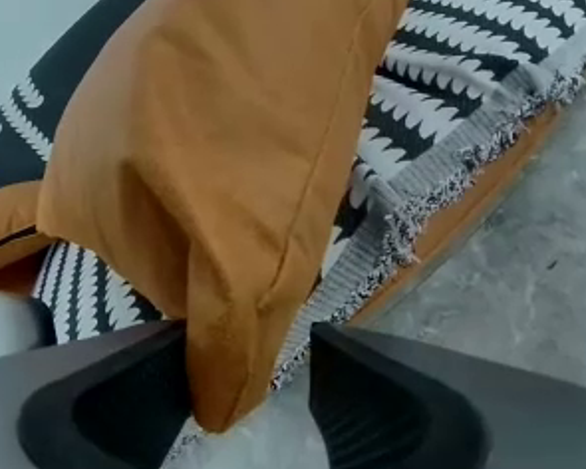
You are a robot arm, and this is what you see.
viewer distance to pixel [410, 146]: 24.6 cm
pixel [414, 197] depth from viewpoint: 23.1 cm
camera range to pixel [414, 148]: 24.4 cm
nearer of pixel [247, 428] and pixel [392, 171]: pixel [392, 171]
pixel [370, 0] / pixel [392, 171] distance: 13.4 cm
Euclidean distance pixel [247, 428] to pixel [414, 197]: 56.4 cm
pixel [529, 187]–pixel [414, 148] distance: 46.4 cm
